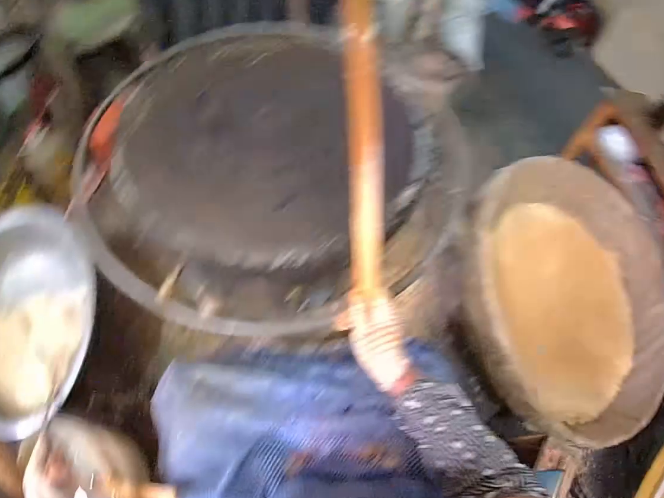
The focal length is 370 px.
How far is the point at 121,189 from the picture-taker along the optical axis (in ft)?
1.85

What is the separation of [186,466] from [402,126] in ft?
2.47

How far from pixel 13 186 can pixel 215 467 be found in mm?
1159

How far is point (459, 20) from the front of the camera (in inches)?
53.54

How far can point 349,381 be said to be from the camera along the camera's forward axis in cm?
61.6

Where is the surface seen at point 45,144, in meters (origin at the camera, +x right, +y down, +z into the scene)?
(-0.977, -0.386, 0.934)

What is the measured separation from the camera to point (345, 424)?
53.4cm

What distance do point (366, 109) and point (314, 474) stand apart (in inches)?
19.41

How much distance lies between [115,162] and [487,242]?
74.0 cm

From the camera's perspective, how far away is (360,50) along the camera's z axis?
0.45 meters

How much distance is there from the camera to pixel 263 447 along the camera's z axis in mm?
471

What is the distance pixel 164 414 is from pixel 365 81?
23.17 inches

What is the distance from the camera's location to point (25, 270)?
0.65 m

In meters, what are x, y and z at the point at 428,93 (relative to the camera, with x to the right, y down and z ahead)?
(0.370, -0.585, 1.251)

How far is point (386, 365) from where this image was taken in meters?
0.45

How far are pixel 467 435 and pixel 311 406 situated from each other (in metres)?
0.27

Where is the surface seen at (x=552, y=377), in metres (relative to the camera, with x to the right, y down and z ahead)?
(0.450, 0.247, 0.601)

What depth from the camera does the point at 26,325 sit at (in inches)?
24.04
